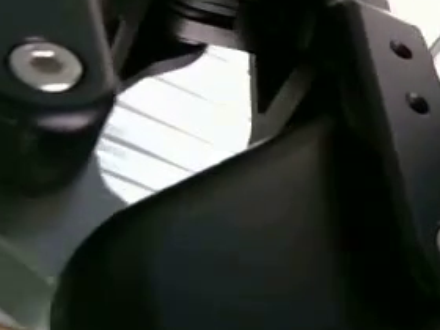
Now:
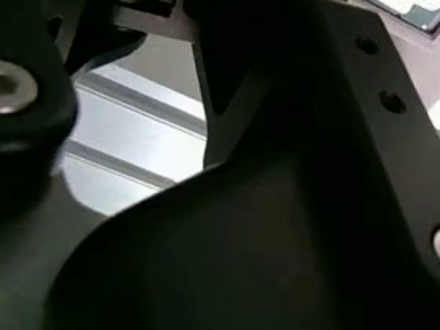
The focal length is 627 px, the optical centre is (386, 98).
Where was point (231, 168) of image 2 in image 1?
on the gripper
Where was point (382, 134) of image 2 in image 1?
on the gripper
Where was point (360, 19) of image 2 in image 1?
on the gripper
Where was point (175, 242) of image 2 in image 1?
on the gripper
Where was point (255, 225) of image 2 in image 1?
on the gripper
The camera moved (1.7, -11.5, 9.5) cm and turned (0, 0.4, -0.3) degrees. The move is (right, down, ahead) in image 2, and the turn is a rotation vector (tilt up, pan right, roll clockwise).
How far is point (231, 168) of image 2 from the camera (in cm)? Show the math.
Same point in image 1: it moves with the camera, so can't triangulate
Depth by eye: about 7.5 cm
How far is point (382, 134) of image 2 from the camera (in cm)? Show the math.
Same point in image 1: it moves with the camera, so can't triangulate
Depth by eye: about 7.9 cm
